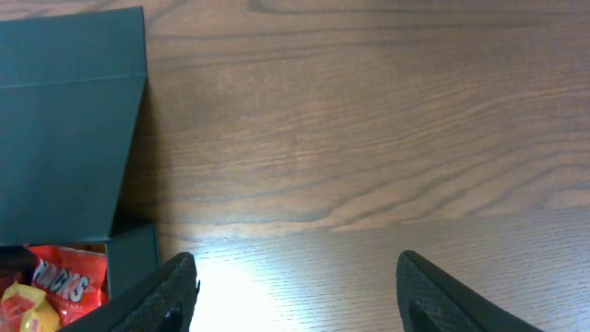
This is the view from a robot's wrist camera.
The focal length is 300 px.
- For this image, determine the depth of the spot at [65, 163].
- 28.6cm
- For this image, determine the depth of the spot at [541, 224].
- 31.0cm
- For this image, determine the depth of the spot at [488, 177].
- 31.3cm
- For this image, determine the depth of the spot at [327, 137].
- 32.3cm
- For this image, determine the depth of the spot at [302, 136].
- 32.5cm
